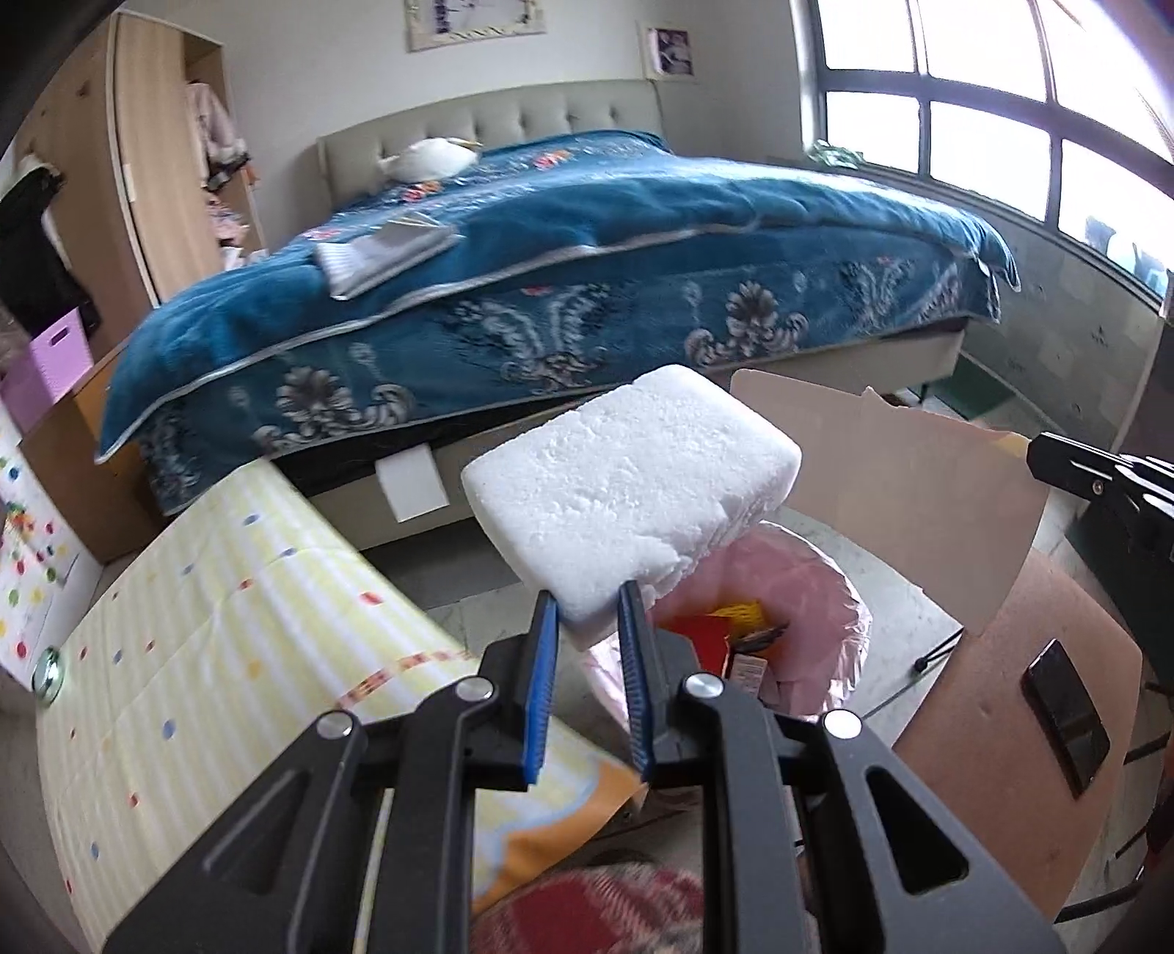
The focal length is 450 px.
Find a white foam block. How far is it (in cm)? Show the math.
Pixel: (637, 481)
Edges: (581, 406), (696, 565)
Span in the image = sqrt((696 - 581)^2 + (565 - 406)^2) = 196 px
Physical span ≈ 5.9 cm
Depth = focal length * physical span / span in the image = 450 * 5.9 / 196 = 13.5 cm
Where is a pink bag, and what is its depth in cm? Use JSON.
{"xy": [813, 674], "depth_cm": 39.1}
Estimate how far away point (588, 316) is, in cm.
51.4
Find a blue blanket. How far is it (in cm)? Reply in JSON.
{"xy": [532, 207], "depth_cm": 43.8}
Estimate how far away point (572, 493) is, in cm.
12.1
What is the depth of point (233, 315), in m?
0.364
